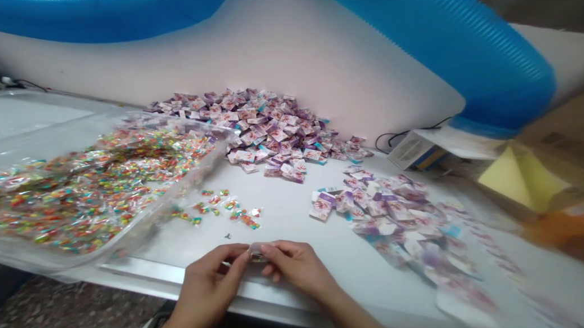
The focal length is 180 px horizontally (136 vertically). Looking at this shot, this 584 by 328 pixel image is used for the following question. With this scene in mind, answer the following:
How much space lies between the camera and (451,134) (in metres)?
0.61

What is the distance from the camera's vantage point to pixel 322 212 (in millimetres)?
446

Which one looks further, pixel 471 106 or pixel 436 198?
pixel 436 198

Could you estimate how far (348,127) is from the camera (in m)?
0.82

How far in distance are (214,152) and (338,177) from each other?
39.8cm

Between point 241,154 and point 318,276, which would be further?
point 241,154

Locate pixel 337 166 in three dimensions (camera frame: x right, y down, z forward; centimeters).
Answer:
(15.5, 1.1, 66.1)

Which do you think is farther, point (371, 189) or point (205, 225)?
point (371, 189)

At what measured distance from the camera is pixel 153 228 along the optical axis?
1.040 feet

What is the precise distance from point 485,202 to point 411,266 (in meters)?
0.51

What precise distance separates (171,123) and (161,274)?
535 mm

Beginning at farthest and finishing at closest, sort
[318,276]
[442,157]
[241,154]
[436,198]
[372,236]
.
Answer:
1. [442,157]
2. [436,198]
3. [241,154]
4. [372,236]
5. [318,276]

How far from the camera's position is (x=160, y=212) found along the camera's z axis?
1.104ft

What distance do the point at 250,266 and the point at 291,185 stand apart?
0.27 m

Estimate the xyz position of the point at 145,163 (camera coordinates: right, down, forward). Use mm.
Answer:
(-374, -1, 420)

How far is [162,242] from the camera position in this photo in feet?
1.03

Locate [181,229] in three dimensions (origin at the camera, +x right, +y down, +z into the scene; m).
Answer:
(-0.217, 0.170, 0.339)

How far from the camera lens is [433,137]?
649mm

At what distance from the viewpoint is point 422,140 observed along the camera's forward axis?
27.63 inches

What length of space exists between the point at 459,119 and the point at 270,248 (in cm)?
70.4

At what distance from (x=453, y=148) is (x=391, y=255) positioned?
0.47 meters

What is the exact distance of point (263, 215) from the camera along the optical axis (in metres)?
0.42

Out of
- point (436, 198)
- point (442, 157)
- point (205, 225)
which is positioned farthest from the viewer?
point (442, 157)
